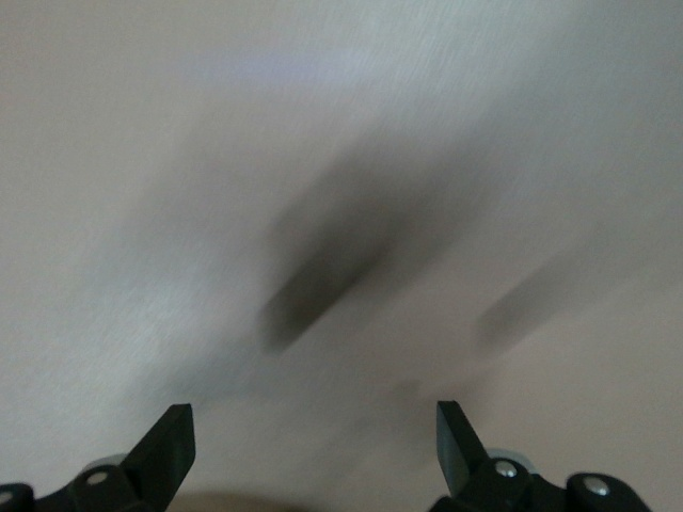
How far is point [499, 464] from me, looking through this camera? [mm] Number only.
106
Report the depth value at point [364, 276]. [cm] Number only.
16.6
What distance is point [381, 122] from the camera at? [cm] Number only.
14.8
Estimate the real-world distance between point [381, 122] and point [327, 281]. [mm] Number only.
65
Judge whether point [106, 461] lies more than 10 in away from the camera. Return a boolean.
false
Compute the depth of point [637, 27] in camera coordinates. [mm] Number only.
133
